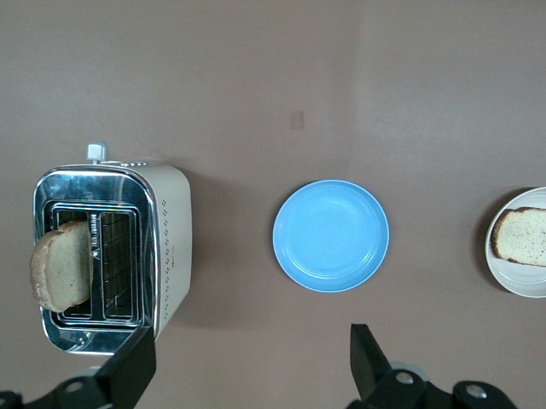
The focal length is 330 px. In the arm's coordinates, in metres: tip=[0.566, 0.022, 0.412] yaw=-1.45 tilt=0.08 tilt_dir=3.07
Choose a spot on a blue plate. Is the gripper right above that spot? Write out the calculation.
Blue plate: at (330, 229)
Going straight down, the gripper lands at: (273, 204)
Offset right in the image: about 0.100 m
Offset up in the image: about -0.046 m
Image right, in the arm's axes = (cos(yaw), sin(yaw)) = (cos(-1.45), sin(-1.45)) = (0.121, -0.993)
Image up, in the arm's axes = (-sin(yaw), cos(yaw)) = (0.993, 0.121)
Move = offset right * image right + offset up * image up = 0.100 * (0.121, -0.993) + (-0.046) * (0.993, 0.121) = (-0.034, -0.105) m
Goal = tip + move = (0.566, 0.022) + (-0.034, -0.105) = (0.532, -0.083) m
Distance to move = sqrt((-0.034)^2 + (-0.105)^2) = 0.110 m
Lined up (within 0.02 m)? 0.110 >= 0.02, so no
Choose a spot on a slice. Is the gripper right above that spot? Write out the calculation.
Slice: at (61, 270)
Going straight down, the gripper lands at: (273, 204)
Offset right in the image: about -0.246 m
Offset up in the image: about -0.043 m
Image right, in the arm's axes = (cos(yaw), sin(yaw)) = (cos(-1.45), sin(-1.45)) = (0.121, -0.993)
Image up, in the arm's axes = (-sin(yaw), cos(yaw)) = (0.993, 0.121)
Move = offset right * image right + offset up * image up = -0.246 * (0.121, -0.993) + (-0.043) * (0.993, 0.121) = (-0.072, 0.239) m
Goal = tip + move = (0.566, 0.022) + (-0.072, 0.239) = (0.494, 0.261) m
Distance to move = sqrt((-0.072)^2 + 0.239^2) = 0.250 m
Lined up (within 0.02 m)? 0.250 >= 0.02, so no
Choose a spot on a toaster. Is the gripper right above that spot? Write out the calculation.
Toaster: at (133, 204)
Going straight down, the gripper lands at: (273, 204)
Offset right in the image: about -0.163 m
Offset up in the image: about 0.031 m
Image right, in the arm's axes = (cos(yaw), sin(yaw)) = (cos(-1.45), sin(-1.45)) = (0.121, -0.993)
Image up, in the arm's axes = (-sin(yaw), cos(yaw)) = (0.993, 0.121)
Move = offset right * image right + offset up * image up = -0.163 * (0.121, -0.993) + 0.031 * (0.993, 0.121) = (0.011, 0.166) m
Goal = tip + move = (0.566, 0.022) + (0.011, 0.166) = (0.577, 0.188) m
Distance to move = sqrt(0.011^2 + 0.166^2) = 0.166 m
Lined up (within 0.02 m)? 0.166 >= 0.02, so no
